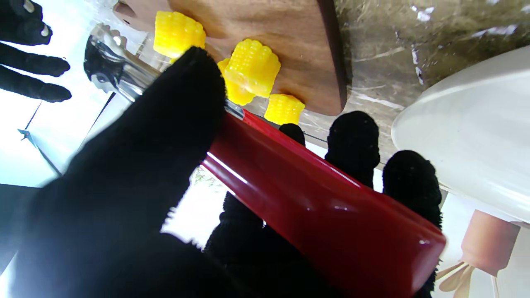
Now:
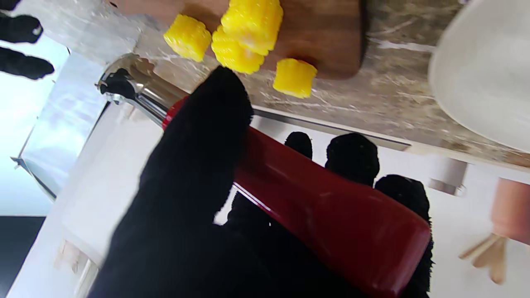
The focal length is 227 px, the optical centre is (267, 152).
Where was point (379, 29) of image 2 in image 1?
[357, 86]
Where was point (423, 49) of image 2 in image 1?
[394, 106]
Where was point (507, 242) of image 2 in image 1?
[473, 270]
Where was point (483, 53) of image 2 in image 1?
[439, 125]
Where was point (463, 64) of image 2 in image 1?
[421, 132]
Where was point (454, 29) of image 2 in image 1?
[404, 116]
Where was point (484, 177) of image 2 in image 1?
[460, 207]
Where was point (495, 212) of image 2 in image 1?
[465, 241]
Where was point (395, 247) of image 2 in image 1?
on the gripper
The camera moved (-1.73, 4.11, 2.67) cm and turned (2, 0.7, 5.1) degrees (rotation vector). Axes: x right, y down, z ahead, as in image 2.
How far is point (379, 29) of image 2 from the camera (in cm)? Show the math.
Match in image 1: (357, 86)
Lens distortion: small
Corrected for the turn = (357, 86) rotated by (-2, -0.7, -5.1) degrees = (347, 87)
Shift in y = 87 - 29 = 58 px
Pixels from centre = 87 - 152 = -65 px
Depth = (focal length × move down - pixels from centre × move ahead) / shift = (227 × 4.11 - (-65) × 2.67) / 58 = (932.97 - (-173.55)) / 58 = 1106.52 / 58 = 19.1 cm
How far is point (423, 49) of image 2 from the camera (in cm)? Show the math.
Match in image 1: (394, 106)
Lens distortion: small
Corrected for the turn = (394, 106) rotated by (-2, -0.7, -5.1) degrees = (385, 104)
Shift in y = 104 - 49 = 55 px
Pixels from centre = 104 - 152 = -48 px
Depth = (focal length × move down - pixels from centre × move ahead) / shift = (227 × 4.11 - (-48) × 2.67) / 55 = (932.97 - (-128.16)) / 55 = 1061.13 / 55 = 19.3 cm
